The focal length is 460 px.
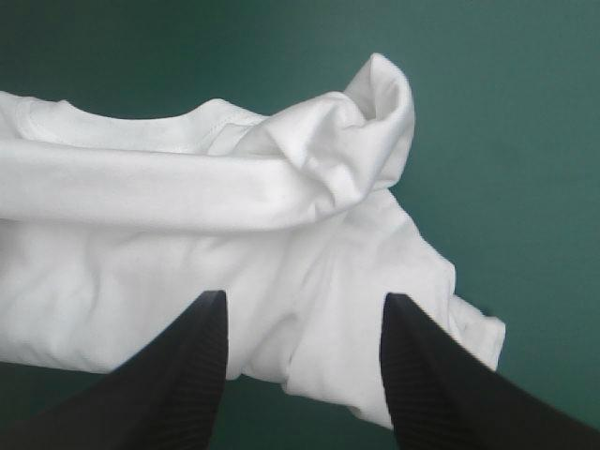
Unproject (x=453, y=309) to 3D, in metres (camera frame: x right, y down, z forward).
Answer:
(0.075, 0.052, 0.227)

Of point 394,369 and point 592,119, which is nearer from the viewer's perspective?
point 394,369

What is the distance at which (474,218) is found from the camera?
0.759 feet

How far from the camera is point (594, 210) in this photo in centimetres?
22.1

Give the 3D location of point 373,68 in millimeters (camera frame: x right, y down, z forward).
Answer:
(30, -54, 188)

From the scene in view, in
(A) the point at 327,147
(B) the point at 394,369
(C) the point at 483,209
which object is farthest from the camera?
(C) the point at 483,209

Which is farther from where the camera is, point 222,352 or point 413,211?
point 413,211

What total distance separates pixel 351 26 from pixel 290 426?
0.711 feet

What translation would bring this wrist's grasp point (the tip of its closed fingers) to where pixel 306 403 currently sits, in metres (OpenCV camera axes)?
(0.003, 0.077, 0.130)

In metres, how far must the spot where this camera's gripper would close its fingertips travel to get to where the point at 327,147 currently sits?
0.076

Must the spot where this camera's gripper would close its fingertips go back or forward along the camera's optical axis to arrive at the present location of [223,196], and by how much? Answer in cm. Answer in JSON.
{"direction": "forward", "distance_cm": 7.1}

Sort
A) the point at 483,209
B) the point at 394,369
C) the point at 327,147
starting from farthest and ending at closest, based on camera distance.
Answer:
the point at 483,209 > the point at 327,147 > the point at 394,369

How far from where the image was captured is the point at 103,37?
0.272 m

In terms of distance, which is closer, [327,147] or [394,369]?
[394,369]

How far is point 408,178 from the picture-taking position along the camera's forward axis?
0.237 meters

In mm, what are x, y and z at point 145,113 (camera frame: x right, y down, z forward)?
(-87, -51, 266)

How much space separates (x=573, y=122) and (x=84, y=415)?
0.770ft

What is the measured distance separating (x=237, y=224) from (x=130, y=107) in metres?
0.121

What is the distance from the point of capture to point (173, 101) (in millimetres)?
263

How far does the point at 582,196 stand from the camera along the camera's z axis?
0.222 m

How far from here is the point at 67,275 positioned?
259mm

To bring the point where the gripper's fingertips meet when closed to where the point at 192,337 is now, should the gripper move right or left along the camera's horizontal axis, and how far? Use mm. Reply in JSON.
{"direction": "left", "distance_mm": 23}

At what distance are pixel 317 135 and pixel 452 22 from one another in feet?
0.353

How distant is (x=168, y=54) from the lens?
264mm

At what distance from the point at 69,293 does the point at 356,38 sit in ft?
0.680

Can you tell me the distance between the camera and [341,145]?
0.561ft

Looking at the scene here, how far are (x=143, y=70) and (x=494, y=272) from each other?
218 millimetres
